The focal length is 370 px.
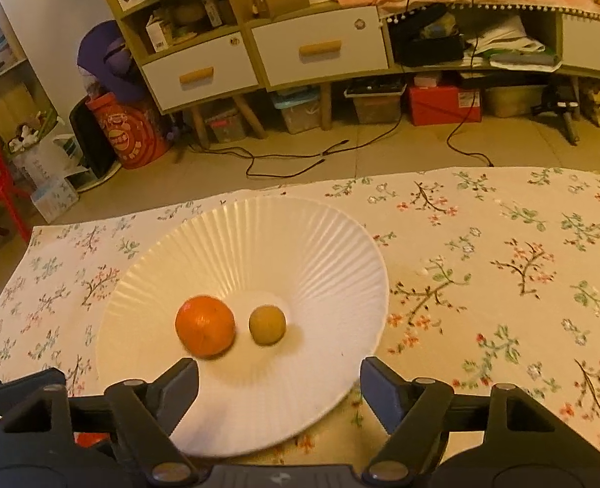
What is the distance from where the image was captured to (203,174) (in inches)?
45.89

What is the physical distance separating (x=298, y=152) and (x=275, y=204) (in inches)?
33.33

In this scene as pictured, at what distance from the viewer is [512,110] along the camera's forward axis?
0.975 m

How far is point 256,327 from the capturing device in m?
0.237

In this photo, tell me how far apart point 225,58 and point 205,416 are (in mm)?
1059

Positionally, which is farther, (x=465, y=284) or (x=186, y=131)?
(x=186, y=131)

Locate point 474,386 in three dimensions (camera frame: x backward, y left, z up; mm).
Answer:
(-189, -104, -81)

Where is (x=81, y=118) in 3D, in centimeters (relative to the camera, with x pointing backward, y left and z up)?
(-119.1, 83.4, 51.2)

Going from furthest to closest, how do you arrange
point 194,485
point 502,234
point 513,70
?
point 513,70, point 502,234, point 194,485

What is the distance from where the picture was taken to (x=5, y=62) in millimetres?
1171

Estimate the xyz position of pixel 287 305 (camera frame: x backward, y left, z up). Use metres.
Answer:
(-0.263, 0.009, -0.044)

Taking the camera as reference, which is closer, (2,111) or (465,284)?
(465,284)

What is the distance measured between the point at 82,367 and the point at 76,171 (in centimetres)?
138.6

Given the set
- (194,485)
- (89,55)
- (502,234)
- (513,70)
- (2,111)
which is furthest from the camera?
(2,111)

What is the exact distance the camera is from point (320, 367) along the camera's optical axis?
20.4 cm

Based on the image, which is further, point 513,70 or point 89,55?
point 89,55

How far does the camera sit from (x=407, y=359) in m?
0.215

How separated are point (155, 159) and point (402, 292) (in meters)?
1.338

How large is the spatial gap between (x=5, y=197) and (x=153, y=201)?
28.63 inches

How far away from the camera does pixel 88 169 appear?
4.491ft

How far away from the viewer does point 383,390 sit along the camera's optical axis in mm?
111

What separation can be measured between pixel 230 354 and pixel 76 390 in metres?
0.154

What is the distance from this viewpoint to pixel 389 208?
12.50 inches
